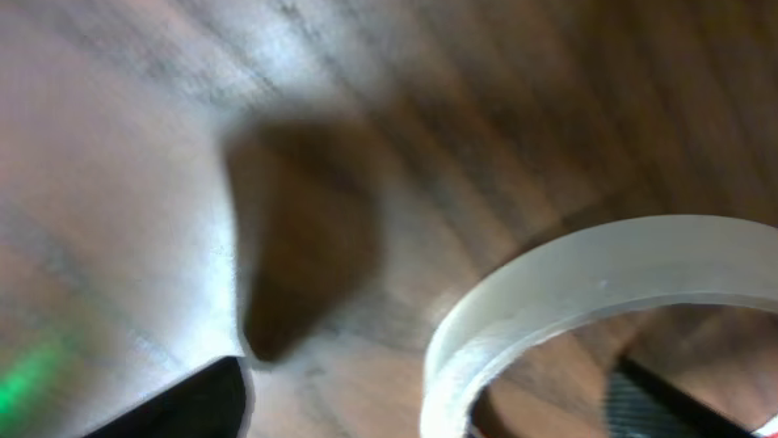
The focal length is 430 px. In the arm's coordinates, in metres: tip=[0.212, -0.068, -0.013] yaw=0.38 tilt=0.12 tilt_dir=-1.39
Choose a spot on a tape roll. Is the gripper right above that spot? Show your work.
Tape roll: at (646, 262)
Spot straight below the gripper: (418, 381)
Offset right in the image ≈ 0.036 m
Offset up in the image ≈ 0.039 m
Image right, in the arm's axes = (cos(yaw), sin(yaw)) = (cos(0.38), sin(0.38)) = (0.929, 0.371)
Image up, in the arm's axes = (-sin(yaw), cos(yaw)) = (-0.371, 0.929)
Move = offset right × image right + offset up × image up = 0.036 × (0.929, 0.371) + 0.039 × (-0.371, 0.929) = (0.019, 0.050) m
New position = tip + move = (0.212, -0.068) + (0.019, 0.050) = (0.231, -0.018) m
Length of the move = √(0.019² + 0.050²) = 0.053 m
Lined up (within 0.02 m)? 0.053 ≥ 0.02, so no
